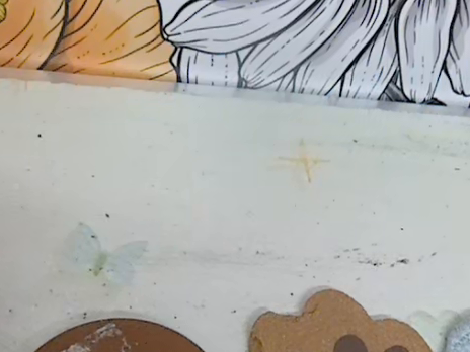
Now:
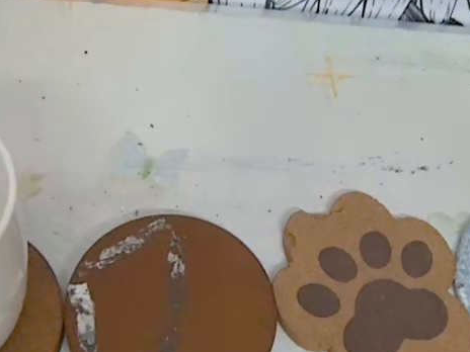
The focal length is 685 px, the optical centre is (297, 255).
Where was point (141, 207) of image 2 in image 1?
[90, 309]
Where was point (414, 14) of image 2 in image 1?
[394, 94]
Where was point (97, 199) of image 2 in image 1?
[42, 300]
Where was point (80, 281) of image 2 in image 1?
out of view
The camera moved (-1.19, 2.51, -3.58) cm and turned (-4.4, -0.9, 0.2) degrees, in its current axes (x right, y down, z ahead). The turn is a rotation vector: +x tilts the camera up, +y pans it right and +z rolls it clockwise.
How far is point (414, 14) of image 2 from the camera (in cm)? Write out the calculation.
In image 1: (394, 94)
Lens distortion: small, but non-square pixels can throw off triangulation
Depth: about 55.2 cm
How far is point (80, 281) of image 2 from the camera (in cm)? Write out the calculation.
In image 1: out of view, so can't triangulate
Depth: about 35.3 cm
